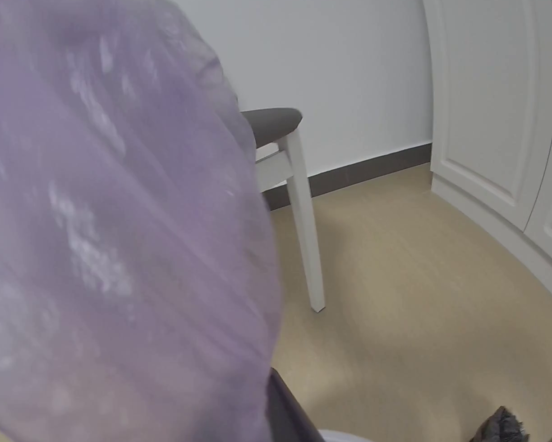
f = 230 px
Q: Could you check which is nearer to the camera, the point at x=276, y=194 or the point at x=359, y=230?
A: point at x=359, y=230
Q: Could you check which is nearer to the camera, the point at x=366, y=357 or the point at x=338, y=89?
A: point at x=366, y=357
Q: Where along the depth axis is the point at x=282, y=102, counting from the camera (m)? A rough figure will do. Number only.
A: 0.76
